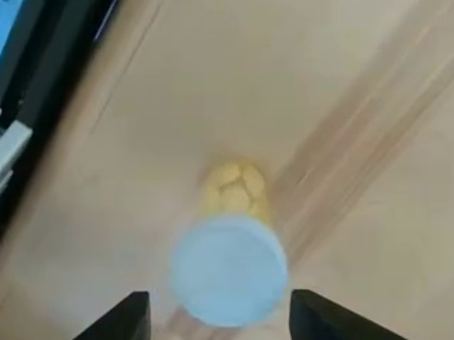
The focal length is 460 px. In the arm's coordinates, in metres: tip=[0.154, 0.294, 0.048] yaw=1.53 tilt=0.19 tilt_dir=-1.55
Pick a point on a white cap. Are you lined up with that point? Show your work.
White cap: pixel (227, 265)
Spot straight below the gripper: (225, 313)
Error right in the picture ≈ 0.001 m
Error up in the picture ≈ 0.016 m
Picture right, in the arm's axes = (cos(yaw), sin(yaw)) = (cos(1.53), sin(1.53)) = (0.041, 0.999)
Picture up, in the arm's axes = (-sin(yaw), cos(yaw)) = (-0.999, 0.041)
Move = error right × picture right + error up × picture up = 0.001 × (0.041, 0.999) + 0.016 × (-0.999, 0.041) = (-0.016, 0.002) m
New position = tip + move = (0.154, 0.294) + (-0.016, 0.002) = (0.138, 0.296) m
Length of the move = √((-0.016)² + 0.002²) = 0.016 m
Lined up (within 0.02 m)? 0.016 < 0.02, so yes
